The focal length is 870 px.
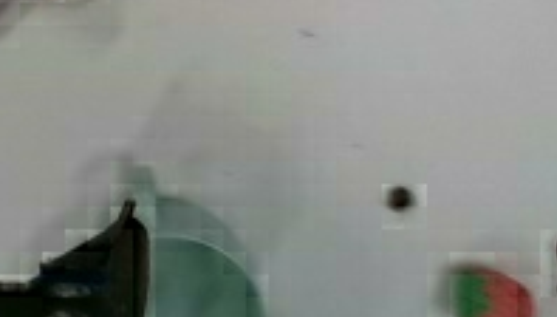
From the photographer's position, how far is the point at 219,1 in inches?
20.55

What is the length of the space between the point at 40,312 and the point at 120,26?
16.26 inches

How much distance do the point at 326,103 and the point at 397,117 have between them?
0.04m

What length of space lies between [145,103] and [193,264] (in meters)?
0.10

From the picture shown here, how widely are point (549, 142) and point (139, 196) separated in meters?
0.25

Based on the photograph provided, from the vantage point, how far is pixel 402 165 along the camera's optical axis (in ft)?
1.78

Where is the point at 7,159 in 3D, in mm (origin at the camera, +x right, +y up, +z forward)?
(-161, -2, 506)

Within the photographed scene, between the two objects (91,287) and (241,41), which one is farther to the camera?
(241,41)

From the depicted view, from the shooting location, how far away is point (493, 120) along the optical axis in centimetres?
55.0

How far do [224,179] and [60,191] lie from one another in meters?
0.10

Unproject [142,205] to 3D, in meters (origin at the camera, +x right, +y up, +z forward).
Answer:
(-0.081, -0.028, 0.520)

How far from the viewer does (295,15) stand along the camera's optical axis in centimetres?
53.3

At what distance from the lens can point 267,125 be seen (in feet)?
1.75

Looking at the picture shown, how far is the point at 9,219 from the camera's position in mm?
507

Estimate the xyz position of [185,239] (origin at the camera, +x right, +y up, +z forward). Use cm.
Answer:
(-5.6, -4.8, 52.5)

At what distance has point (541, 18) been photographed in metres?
0.55

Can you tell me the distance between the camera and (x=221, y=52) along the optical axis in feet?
1.73

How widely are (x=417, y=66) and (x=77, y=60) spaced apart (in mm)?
207

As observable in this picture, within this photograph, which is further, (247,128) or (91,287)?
(247,128)

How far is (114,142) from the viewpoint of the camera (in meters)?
0.52

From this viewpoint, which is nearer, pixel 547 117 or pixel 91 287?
pixel 91 287
